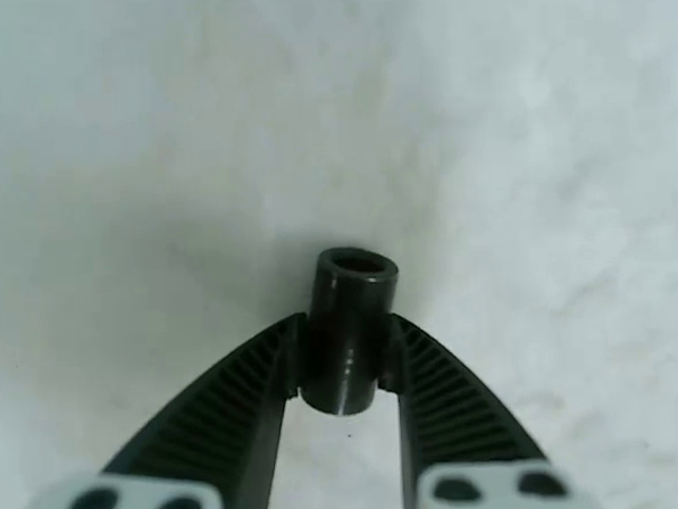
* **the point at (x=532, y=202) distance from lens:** 11.5 centimeters
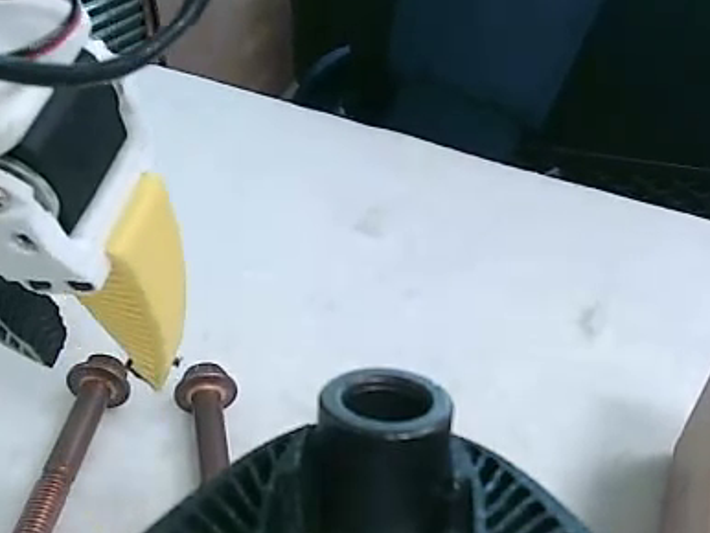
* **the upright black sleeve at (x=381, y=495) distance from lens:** 12.0 centimeters
